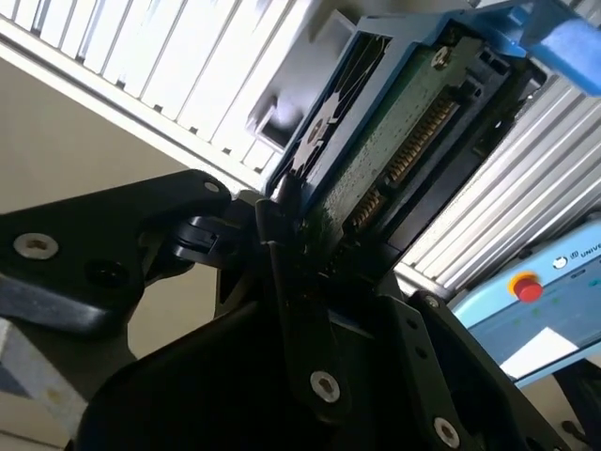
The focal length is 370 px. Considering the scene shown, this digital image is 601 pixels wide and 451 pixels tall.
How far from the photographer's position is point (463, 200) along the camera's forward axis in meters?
0.437

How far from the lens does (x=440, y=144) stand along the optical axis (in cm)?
9.4

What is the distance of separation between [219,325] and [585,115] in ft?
1.522

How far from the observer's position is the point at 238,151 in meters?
0.408

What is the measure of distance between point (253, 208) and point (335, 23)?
26.5 centimetres

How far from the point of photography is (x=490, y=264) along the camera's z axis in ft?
1.595

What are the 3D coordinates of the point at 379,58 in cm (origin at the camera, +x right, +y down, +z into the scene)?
(2.8, -5.7, 12.9)

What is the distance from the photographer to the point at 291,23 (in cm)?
34.4

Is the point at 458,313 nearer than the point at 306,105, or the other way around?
the point at 306,105

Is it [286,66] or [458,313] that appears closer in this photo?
[286,66]

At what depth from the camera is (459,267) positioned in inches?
19.24

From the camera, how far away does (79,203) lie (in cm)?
8.1

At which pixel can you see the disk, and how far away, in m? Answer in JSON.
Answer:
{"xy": [394, 141], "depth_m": 0.101}

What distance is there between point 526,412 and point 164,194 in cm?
10.4

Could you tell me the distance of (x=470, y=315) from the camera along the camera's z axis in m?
0.479

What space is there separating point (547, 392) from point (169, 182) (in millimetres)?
2296

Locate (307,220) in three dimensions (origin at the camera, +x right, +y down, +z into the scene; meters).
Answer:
(0.003, -0.001, 0.130)

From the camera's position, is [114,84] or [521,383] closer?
[114,84]
